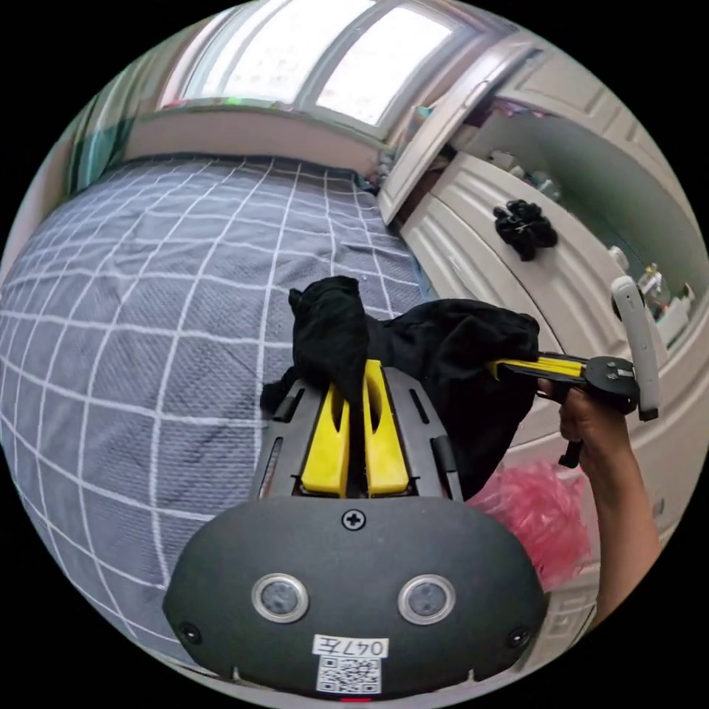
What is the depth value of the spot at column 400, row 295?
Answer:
66.1 centimeters.
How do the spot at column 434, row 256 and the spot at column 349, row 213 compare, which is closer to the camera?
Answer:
The spot at column 434, row 256.
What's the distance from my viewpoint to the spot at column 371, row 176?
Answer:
98.1 centimeters.
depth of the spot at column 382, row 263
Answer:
71.4 centimeters.
